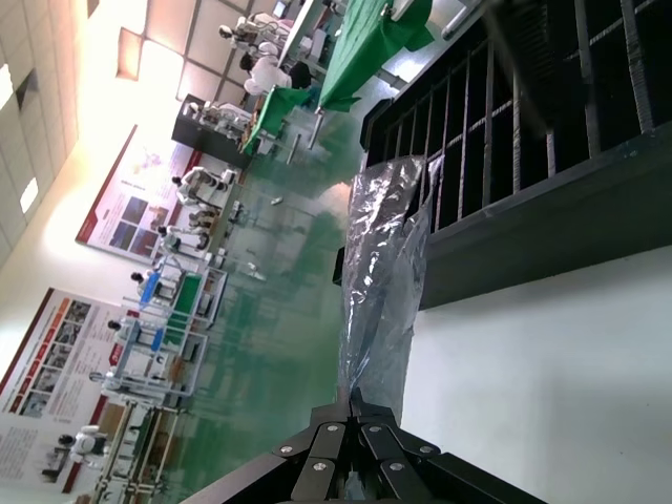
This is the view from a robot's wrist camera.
How far are the spot at pixel 459,358 and the spot at pixel 385,100 from each other? I need it in centimetres. Around 44 cm.
Of the two, the spot at pixel 216,223 and the spot at pixel 171,405, which one is farther back? The spot at pixel 171,405.
Say whether the spot at pixel 385,100 sits closer to the lens than the spot at pixel 459,358 does. (Y/N) N.
Please tell me the depth of the spot at pixel 185,337 as seen from the camera. I need it in centimetres. Around 623 cm.
From this vantage point, how far off is the spot at pixel 86,335? I need it in centimetres. Around 668 cm.
